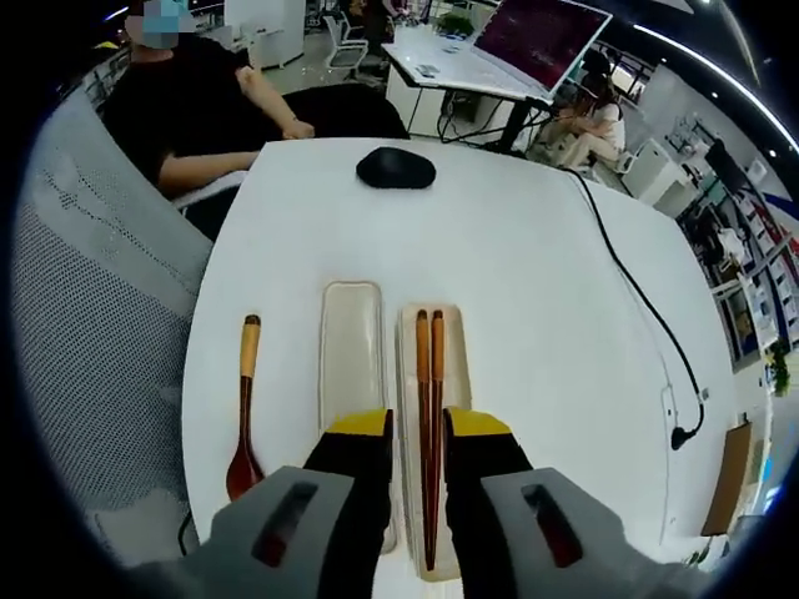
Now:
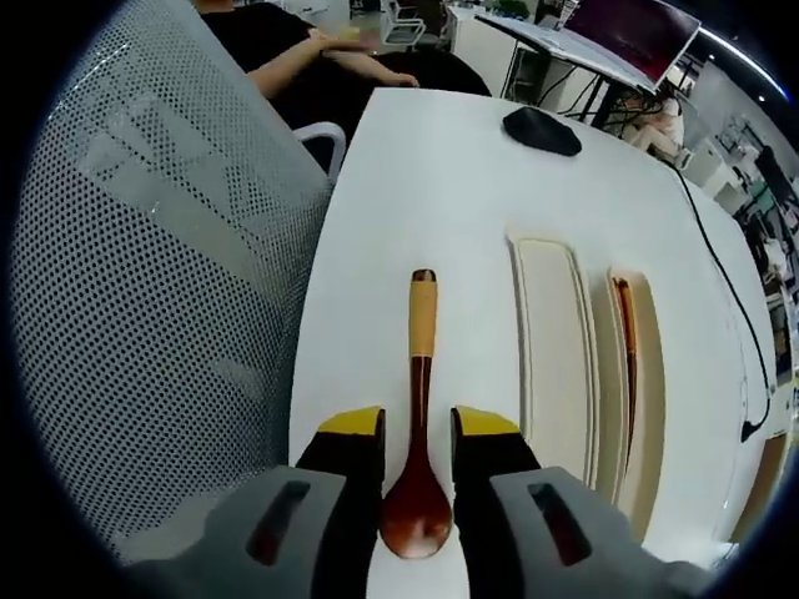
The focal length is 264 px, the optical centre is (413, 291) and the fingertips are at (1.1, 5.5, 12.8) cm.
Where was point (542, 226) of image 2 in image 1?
[368, 266]
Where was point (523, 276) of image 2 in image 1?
[326, 315]
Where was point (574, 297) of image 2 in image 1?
[373, 331]
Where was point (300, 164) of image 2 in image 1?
[178, 232]
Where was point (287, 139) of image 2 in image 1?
[164, 208]
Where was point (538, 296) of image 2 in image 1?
[337, 332]
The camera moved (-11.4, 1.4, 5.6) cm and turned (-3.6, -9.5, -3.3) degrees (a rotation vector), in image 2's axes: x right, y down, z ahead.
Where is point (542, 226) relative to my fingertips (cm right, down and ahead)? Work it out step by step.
Same point in image 1: (368, 266)
Lens distortion: too large to triangulate
Estimated depth: about 19.2 cm
Right of the camera: about 10.5 cm
Down from the camera: about -5.3 cm
From the fingertips = (right, down, depth) - fingertips = (10.5, -5.3, 19.2) - (1.1, 5.5, 12.8) = (9.4, -10.8, 6.4) cm
Between the fingers? no
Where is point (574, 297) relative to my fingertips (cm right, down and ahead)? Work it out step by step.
Same point in image 1: (373, 331)
Lens distortion: too large to triangulate
Estimated depth: about 16.6 cm
Right of the camera: about 11.7 cm
Down from the camera: about 0.4 cm
From the fingertips = (right, down, depth) - fingertips = (11.7, 0.4, 16.6) - (1.1, 5.5, 12.8) = (10.6, -5.1, 3.8) cm
Between the fingers? no
